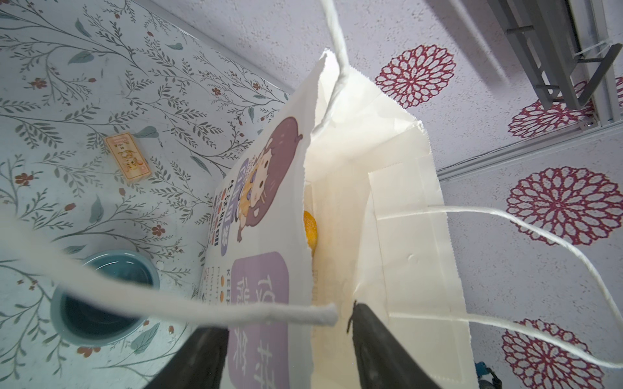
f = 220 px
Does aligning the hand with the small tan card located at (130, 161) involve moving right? no
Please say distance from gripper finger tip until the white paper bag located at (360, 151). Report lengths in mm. roughly 173mm
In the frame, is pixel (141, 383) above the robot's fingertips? no
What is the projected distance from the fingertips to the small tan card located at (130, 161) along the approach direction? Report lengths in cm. roughly 21.0cm
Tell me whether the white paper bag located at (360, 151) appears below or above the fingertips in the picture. above
